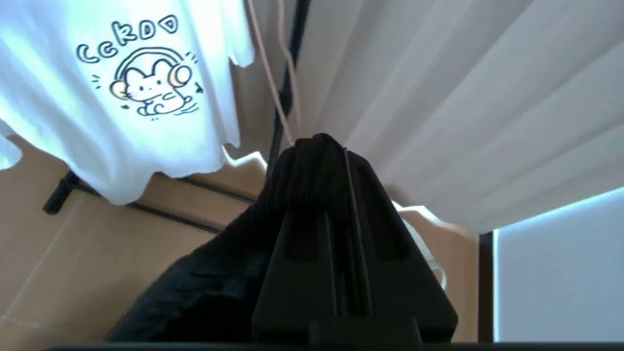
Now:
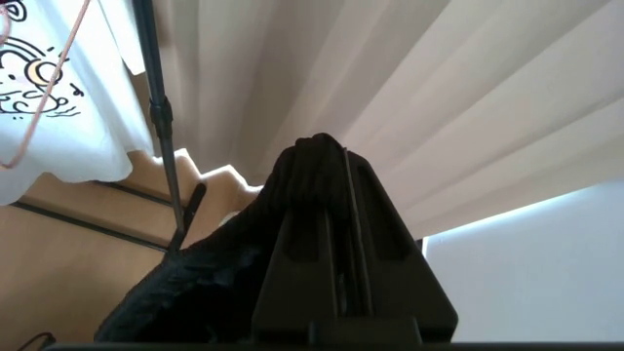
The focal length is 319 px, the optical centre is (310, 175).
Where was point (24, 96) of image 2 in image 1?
[163, 98]
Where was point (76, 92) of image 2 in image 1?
[198, 89]
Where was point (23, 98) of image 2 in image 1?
[162, 101]
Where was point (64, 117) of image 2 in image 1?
[186, 114]
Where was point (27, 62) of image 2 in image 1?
[171, 68]
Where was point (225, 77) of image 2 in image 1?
[313, 75]
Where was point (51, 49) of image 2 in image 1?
[188, 54]
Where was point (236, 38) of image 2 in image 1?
[329, 38]
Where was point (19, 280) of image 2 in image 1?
[131, 266]
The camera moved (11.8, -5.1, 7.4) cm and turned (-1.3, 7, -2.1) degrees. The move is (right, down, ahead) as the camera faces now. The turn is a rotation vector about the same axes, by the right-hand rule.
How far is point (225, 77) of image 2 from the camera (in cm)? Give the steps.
In image 1: (313, 75)
Lens distortion: small
Corrected for the turn = (313, 75) rotated by (1.3, -7, 2.1) degrees = (278, 66)
Parallax in x = 278 − 225 = 53 px
Pixels from centre = 278 − 310 = -32 px
Depth = (focal length × move right − pixels from centre × move ahead) / parallax = (319 × 11.8 − (-32) × 7.4) / 53 = (3764.2 − (-236.8)) / 53 = 4001 / 53 = 75.5 cm
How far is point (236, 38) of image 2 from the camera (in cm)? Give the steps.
In image 1: (329, 38)
Lens distortion: small
Corrected for the turn = (329, 38) rotated by (1.3, -7, 2.1) degrees = (295, 30)
Parallax in x = 295 − 236 = 59 px
Pixels from centre = 295 − 310 = -15 px
Depth = (focal length × move right − pixels from centre × move ahead) / parallax = (319 × 11.8 − (-15) × 7.4) / 59 = (3764.2 − (-111)) / 59 = 3875.2 / 59 = 65.7 cm
